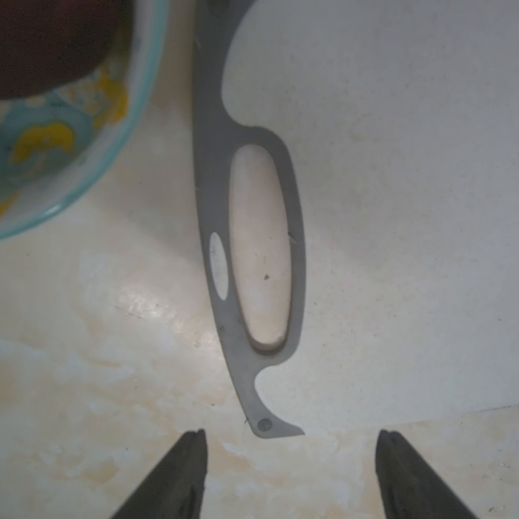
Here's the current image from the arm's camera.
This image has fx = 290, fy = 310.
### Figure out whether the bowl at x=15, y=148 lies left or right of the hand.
left

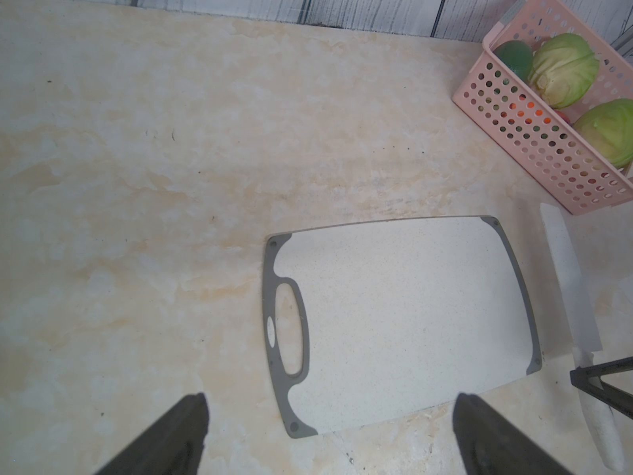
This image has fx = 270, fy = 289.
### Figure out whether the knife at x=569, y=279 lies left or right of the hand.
right

